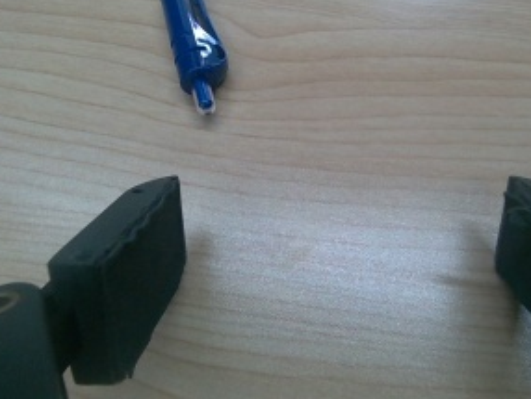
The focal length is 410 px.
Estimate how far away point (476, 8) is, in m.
0.148
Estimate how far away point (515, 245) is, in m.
0.083
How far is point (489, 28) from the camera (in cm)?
14.3
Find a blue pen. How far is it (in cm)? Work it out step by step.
Position in the image: (194, 30)
Edge pixels: (170, 36), (214, 26)
Apparent span = √((214 − 170)² + (36 − 26)²) = 45 px
Real span ≈ 1.5 cm
Distance from the camera = focal length × real span ÷ apparent span = 410 × 1.5 ÷ 45 = 13.7 cm
